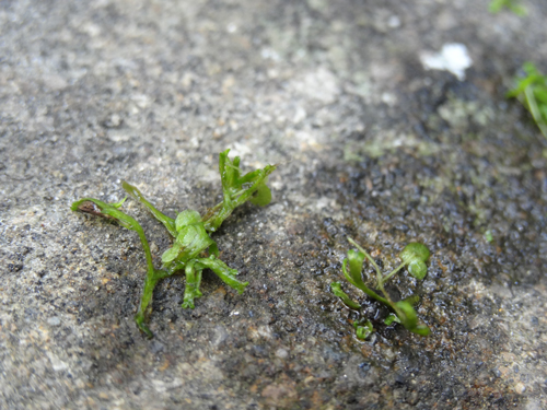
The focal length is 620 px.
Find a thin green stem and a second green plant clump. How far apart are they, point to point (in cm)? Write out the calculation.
Thin green stem: at (370, 259), depth ≈ 5.9 cm
Second green plant clump: at (189, 233), depth ≈ 5.9 cm
Difference in the image plane ≈ 1.8 cm
Depth difference = 5.9 - 5.9 = 0.0 cm
Total distance = √(difference in the image plane² + depth difference²) = √(1.8² + 0.0²) = 1.8 cm
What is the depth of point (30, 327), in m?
0.056
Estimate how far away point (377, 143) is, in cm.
7.4
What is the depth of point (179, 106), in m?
0.074
